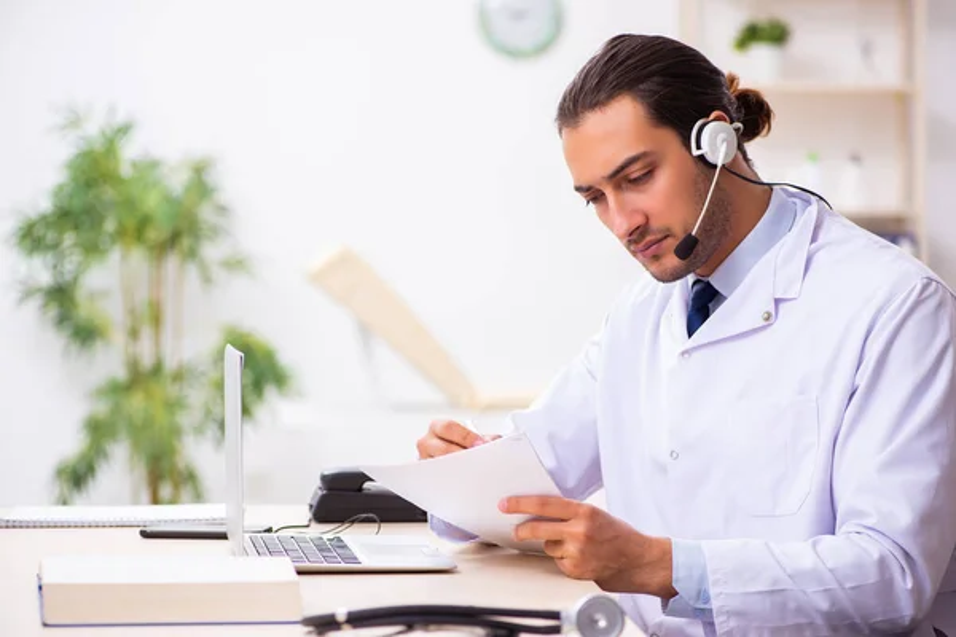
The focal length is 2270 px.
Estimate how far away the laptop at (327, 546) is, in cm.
265.4
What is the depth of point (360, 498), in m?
3.00
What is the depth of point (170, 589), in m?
2.35
